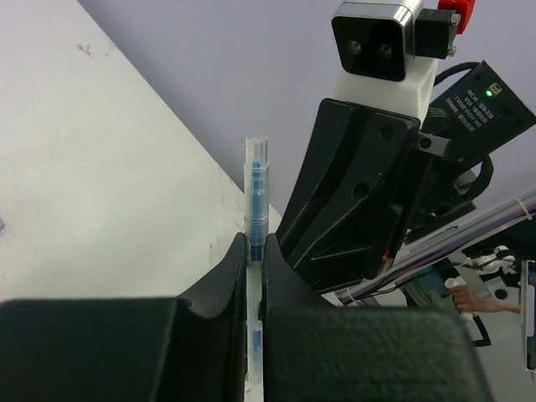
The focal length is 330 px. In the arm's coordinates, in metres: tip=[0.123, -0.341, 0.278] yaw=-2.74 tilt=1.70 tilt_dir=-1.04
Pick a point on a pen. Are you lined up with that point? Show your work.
Pen: pixel (257, 179)
Where the gripper would land if lowered straight down: (255, 257)
Gap right in the picture ≈ -0.028 m
Gap up in the picture ≈ 0.001 m
Picture right, in the arm's axes = (cos(yaw), sin(yaw)) = (cos(-2.74), sin(-2.74)) = (-0.920, -0.391)
Picture up, in the arm's axes = (-sin(yaw), cos(yaw)) = (0.391, -0.920)
Move = gap right × picture right + gap up × picture up = -0.028 × (-0.920, -0.391) + 0.001 × (0.391, -0.920) = (0.026, 0.010) m
New position = tip + move = (0.123, -0.341) + (0.026, 0.010) = (0.149, -0.331) m
Length of the move = √(0.026² + 0.010²) = 0.028 m
Lined up (within 0.02 m)? 0.028 ≥ 0.02, so no
